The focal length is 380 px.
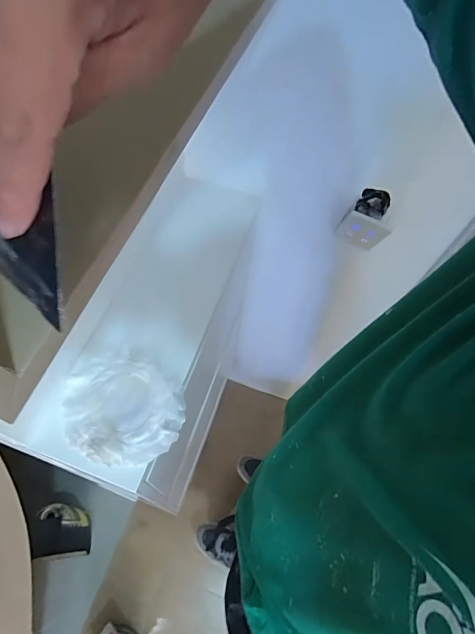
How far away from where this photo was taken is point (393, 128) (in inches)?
23.85

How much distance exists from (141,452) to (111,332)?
355 millimetres

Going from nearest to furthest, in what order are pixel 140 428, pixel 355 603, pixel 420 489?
pixel 420 489, pixel 355 603, pixel 140 428

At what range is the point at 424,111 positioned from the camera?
0.56 m

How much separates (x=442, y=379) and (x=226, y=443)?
4.885ft

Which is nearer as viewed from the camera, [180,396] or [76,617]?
[180,396]

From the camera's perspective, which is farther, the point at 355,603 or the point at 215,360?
the point at 215,360

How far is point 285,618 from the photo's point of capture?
0.41 metres

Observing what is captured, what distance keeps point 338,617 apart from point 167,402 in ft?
1.18

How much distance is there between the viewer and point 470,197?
2.265 feet

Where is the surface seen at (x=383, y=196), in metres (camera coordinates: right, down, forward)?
(0.276, -0.232, 0.745)

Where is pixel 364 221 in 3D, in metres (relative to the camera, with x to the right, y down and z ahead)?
(0.239, -0.183, 0.741)

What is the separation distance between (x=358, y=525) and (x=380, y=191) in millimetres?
629

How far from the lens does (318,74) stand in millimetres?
528

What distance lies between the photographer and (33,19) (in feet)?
0.30

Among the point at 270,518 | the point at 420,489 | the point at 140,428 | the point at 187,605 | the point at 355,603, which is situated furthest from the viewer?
the point at 187,605

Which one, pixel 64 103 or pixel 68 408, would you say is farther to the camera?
pixel 68 408

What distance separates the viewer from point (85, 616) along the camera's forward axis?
1.33 meters

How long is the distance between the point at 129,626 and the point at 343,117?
1.62 meters

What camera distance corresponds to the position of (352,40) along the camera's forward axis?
1.507 ft

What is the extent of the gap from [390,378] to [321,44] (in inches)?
16.54

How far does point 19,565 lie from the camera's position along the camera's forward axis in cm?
103.6

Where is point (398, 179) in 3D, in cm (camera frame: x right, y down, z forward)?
(28.6, -24.9, 70.3)
